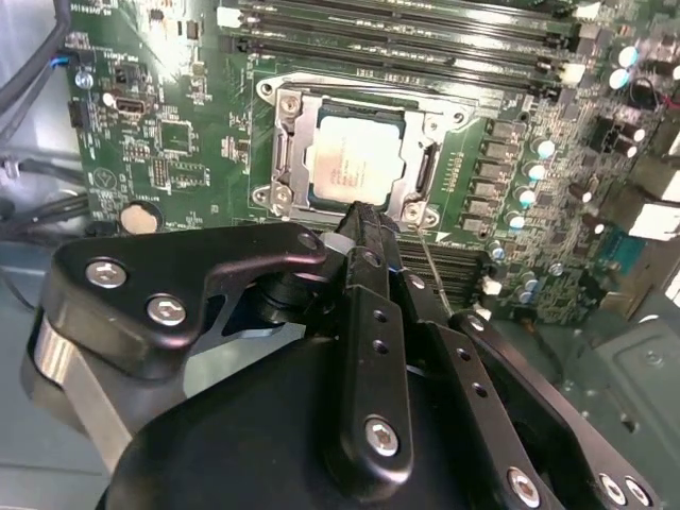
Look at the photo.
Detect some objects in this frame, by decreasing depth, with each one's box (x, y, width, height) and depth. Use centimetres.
cylindrical capacitor: [515, 287, 17, 18]; 25.3 cm
cylindrical capacitor: [521, 271, 18, 21]; 24.7 cm
black cable: [18, 158, 67, 27]; 24.1 cm
cylindrical capacitor: [488, 240, 17, 20]; 23.7 cm
cylindrical capacitor: [505, 211, 20, 19]; 22.6 cm
cylindrical capacitor: [581, 214, 25, 21]; 22.4 cm
cylindrical capacitor: [567, 183, 26, 21]; 21.9 cm
cylindrical capacitor: [514, 186, 22, 22]; 21.8 cm
cylindrical capacitor: [524, 162, 22, 19]; 21.2 cm
cylindrical capacitor: [531, 137, 25, 22]; 20.6 cm
cylindrical capacitor: [613, 137, 25, 21]; 20.4 cm
green computer motherboard: [67, 0, 613, 323]; 20.4 cm
cylindrical capacitor: [620, 122, 26, 20]; 20.1 cm
cylindrical capacitor: [645, 61, 35, 20]; 19.1 cm
black RAM slot: [243, 34, 293, 60]; 19.1 cm
black RAM slot: [257, 14, 281, 54]; 19.1 cm
black cable: [0, 0, 71, 115]; 16.4 cm

